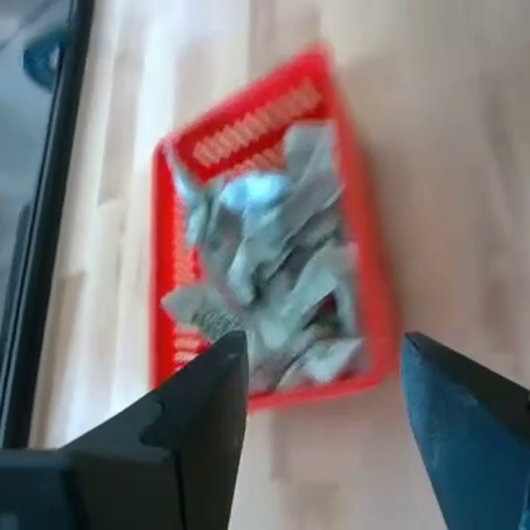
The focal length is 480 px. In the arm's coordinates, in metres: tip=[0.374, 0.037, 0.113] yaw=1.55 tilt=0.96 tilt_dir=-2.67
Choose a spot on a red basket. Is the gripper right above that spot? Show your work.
Red basket: pixel (230, 142)
Spot straight below the gripper: (460, 414)
Offset right in the image ≈ -0.084 m
Offset up in the image ≈ 0.142 m
Image right, in the arm's axes = (cos(yaw), sin(yaw)) = (cos(1.55), sin(1.55)) = (0.021, 1.000)
Image up, in the arm's axes = (-sin(yaw), cos(yaw)) = (-1.000, 0.021)
Move = offset right × image right + offset up × image up = -0.084 × (0.021, 1.000) + 0.142 × (-1.000, 0.021) = (-0.144, -0.081) m
Target = tip + move = (0.374, 0.037) + (-0.144, -0.081) = (0.230, -0.044) m
Length of the move = √((-0.144)² + (-0.081)²) = 0.165 m
Lined up (within 0.02 m)? 0.165 ≥ 0.02, so no
